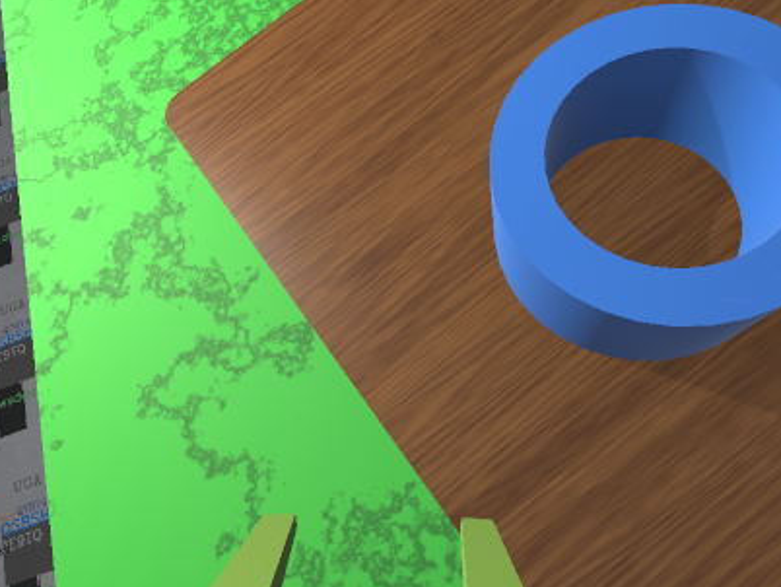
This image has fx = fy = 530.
**Would the gripper still be short of the roll of tape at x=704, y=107 after advancing 5 centimetres in the direction it points? (yes/no)**
yes

**The gripper needs to line up with the point at x=307, y=232; what side-to-side move does that take, in cm?**
4.1 centimetres to the left

**Find the gripper displacement, left-right and up-down in the camera view, that aligns it with the roll of tape. I need it in cm.**
11.0 centimetres to the right, then 8.4 centimetres up

**State the lateral offset of the point at x=488, y=6 with respect to the gripper tips. I need it in cm.**
3.9 centimetres to the right

**How far is the point at x=307, y=232 in front of your fingers, counting only the direction they point, in cm?**
13.0 centimetres

**Measured only along the gripper's pointing direction, how far away from the fingertips is the point at x=488, y=6, in cm?**
19.3 centimetres

